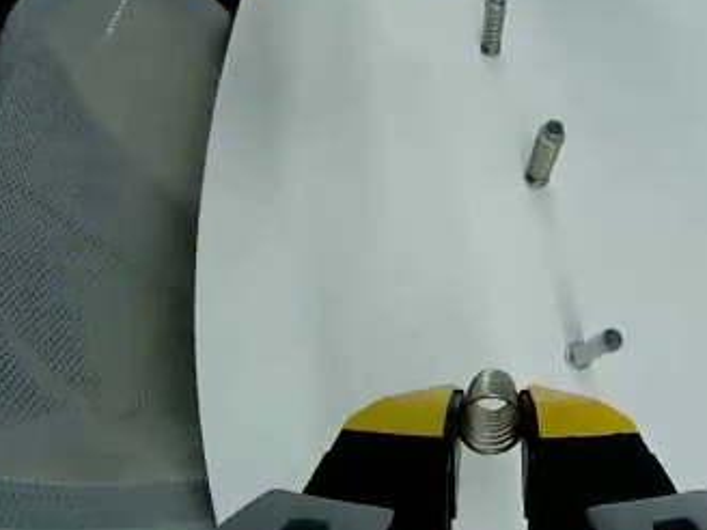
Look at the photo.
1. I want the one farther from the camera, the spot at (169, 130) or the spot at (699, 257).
the spot at (169, 130)
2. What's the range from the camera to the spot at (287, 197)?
303 millimeters
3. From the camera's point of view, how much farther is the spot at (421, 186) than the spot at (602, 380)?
60 millimeters
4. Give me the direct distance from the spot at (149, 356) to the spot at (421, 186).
236 millimeters
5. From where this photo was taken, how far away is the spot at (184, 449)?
287 millimeters
